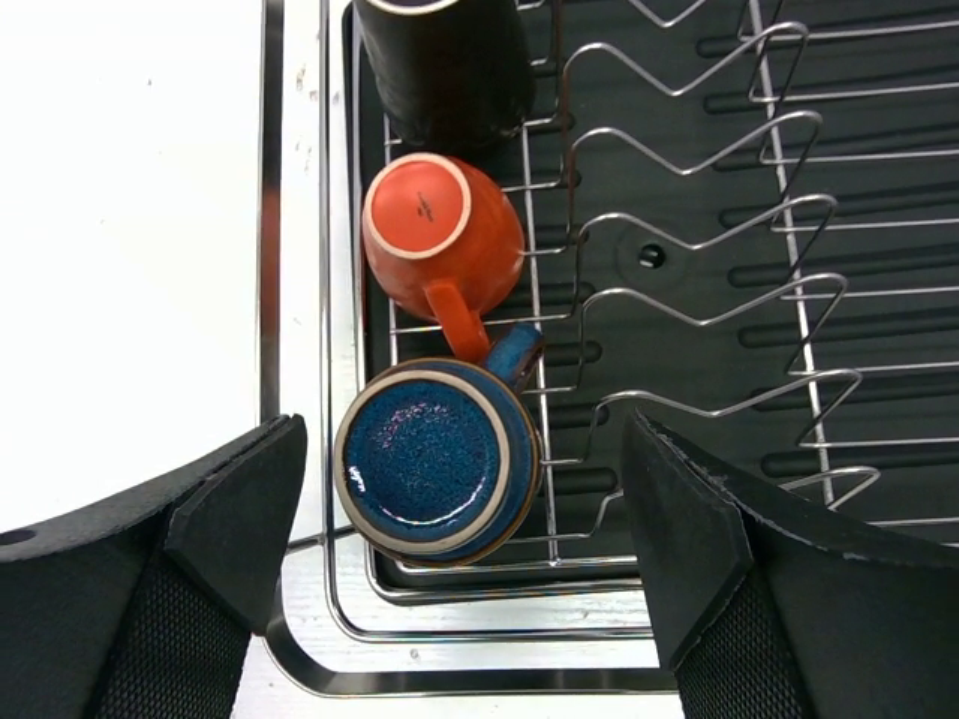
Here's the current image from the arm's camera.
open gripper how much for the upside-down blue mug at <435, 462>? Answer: 2.3 in.
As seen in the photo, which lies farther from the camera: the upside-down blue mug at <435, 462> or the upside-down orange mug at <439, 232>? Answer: The upside-down orange mug.
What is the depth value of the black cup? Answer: 8.1 in.
